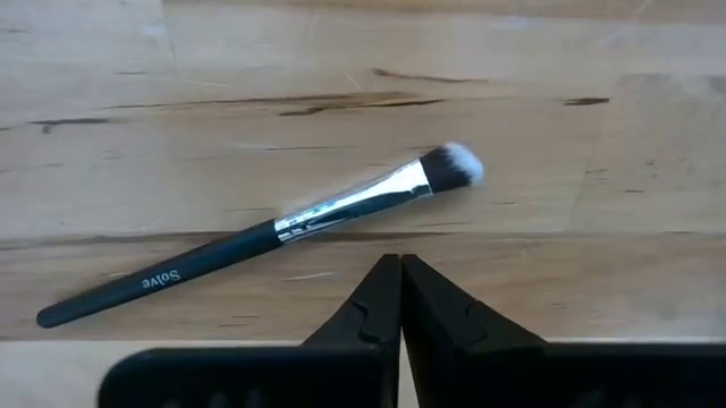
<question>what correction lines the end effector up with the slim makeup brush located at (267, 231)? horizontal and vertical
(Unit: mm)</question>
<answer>Shift it 38 mm to the left and 15 mm up.</answer>
